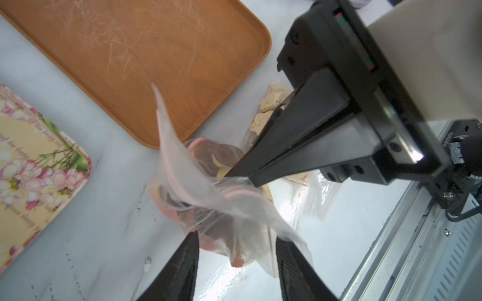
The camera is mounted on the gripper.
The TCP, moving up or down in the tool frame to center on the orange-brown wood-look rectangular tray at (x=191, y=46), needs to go 3.8 inches up.
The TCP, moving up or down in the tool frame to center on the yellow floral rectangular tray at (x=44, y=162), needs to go 0.2 inches up.
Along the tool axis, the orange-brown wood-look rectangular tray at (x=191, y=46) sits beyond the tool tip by 7.2 inches.
